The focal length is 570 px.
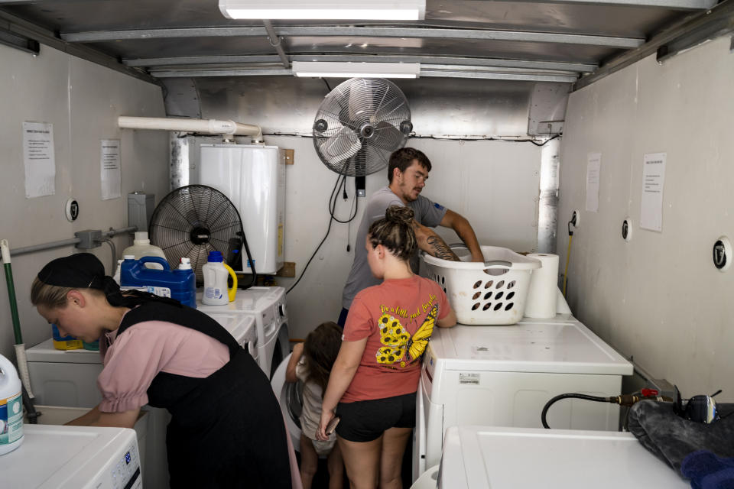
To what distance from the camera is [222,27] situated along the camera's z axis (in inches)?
109

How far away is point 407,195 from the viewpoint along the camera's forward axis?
3297 mm

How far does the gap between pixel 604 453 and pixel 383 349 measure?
1.03m

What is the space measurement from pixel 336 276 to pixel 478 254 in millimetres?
1242

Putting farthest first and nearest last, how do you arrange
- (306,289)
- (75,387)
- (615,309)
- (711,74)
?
(306,289), (615,309), (75,387), (711,74)

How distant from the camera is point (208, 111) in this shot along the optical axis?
13.2 ft

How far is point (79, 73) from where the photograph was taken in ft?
9.46

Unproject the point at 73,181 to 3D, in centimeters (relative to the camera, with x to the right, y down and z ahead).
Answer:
(-145, -31, 284)

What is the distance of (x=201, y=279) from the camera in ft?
11.1

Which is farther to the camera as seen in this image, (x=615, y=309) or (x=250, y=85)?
(x=250, y=85)

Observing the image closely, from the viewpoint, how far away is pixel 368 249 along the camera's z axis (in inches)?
91.0

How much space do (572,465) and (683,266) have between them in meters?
1.25

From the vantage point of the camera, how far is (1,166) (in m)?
2.31

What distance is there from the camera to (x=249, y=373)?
1911mm

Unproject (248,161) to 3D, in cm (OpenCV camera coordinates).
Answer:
(-74, -52, 358)

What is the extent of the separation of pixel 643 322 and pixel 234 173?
2430 millimetres

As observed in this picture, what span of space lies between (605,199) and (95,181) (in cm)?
268

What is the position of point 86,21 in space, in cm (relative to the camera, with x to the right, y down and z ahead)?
(-127, -101, 261)

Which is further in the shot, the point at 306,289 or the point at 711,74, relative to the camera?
the point at 306,289

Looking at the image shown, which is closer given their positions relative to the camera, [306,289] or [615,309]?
[615,309]

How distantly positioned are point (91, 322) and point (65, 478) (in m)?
0.59

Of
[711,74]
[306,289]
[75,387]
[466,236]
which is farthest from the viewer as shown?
[306,289]

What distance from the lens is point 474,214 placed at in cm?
400
